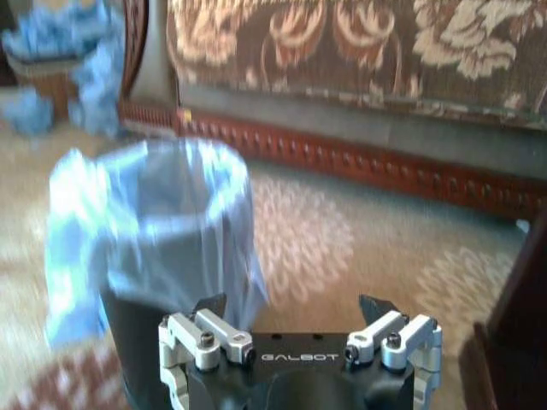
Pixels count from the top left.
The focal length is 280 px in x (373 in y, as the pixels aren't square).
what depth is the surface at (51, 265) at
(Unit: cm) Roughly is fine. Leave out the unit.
35

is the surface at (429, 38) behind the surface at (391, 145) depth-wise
no

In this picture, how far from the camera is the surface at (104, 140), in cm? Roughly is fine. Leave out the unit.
116

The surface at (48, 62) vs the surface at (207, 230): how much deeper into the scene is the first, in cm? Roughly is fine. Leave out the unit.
92

